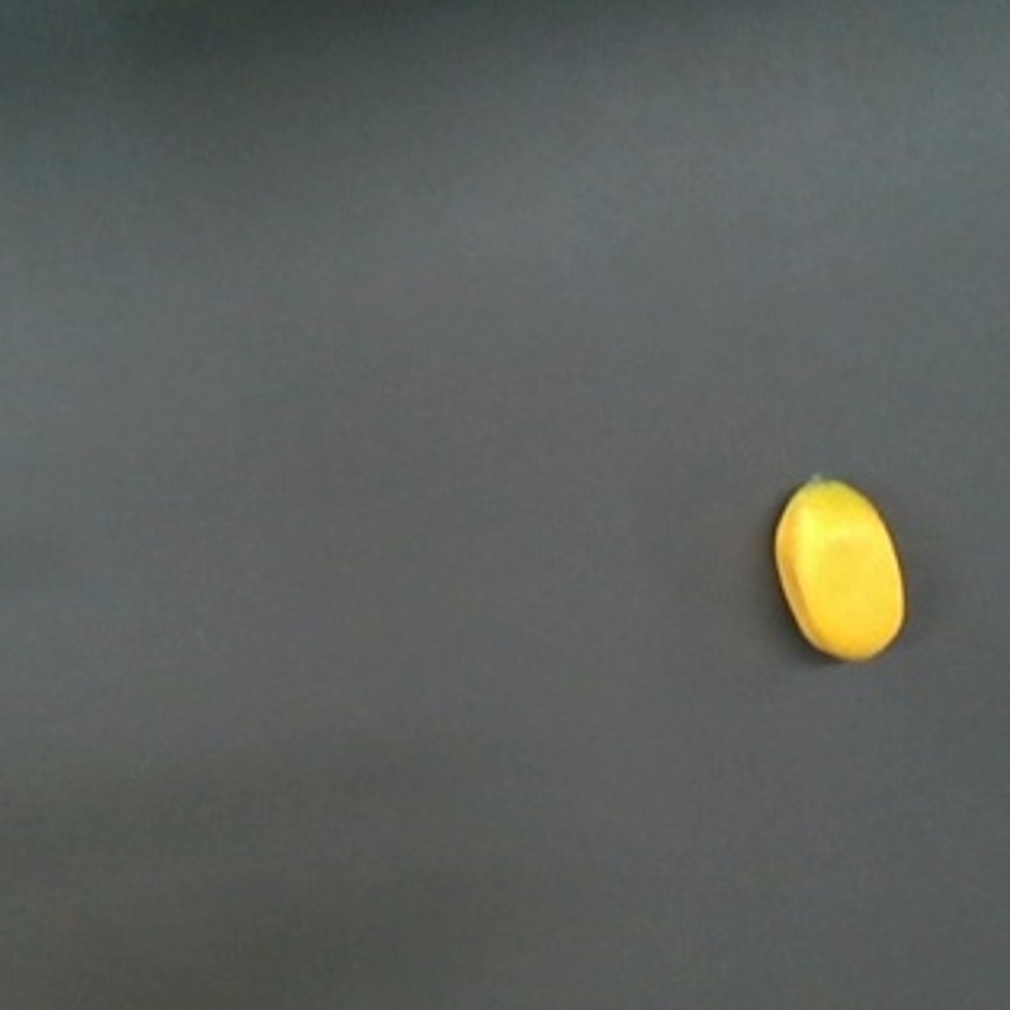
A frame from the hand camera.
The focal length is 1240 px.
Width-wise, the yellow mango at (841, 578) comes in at 53 millimeters.
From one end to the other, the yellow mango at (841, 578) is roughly 81 millimeters.
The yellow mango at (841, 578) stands 39 millimeters high.
